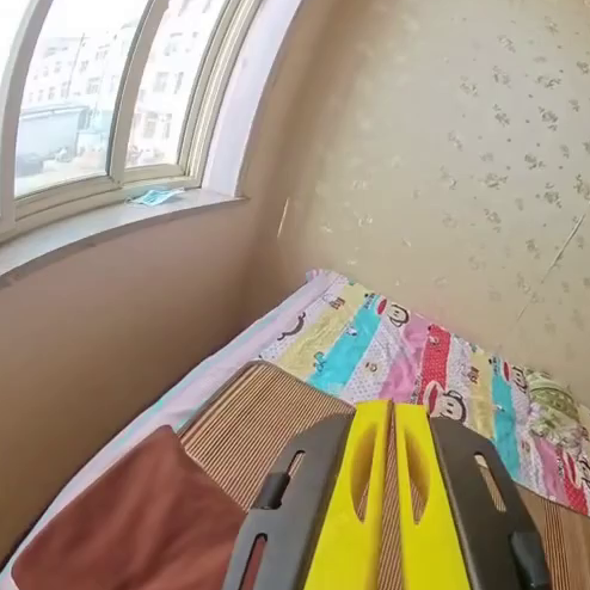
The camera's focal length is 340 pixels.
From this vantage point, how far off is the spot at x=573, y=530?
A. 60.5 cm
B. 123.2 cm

A

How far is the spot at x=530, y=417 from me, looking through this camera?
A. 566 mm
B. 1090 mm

B

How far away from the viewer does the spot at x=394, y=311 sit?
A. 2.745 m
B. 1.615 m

B

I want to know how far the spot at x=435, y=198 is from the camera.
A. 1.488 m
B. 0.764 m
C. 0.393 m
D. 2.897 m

A

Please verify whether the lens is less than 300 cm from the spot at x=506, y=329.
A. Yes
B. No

A

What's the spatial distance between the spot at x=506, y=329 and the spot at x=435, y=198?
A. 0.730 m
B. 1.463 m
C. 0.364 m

A

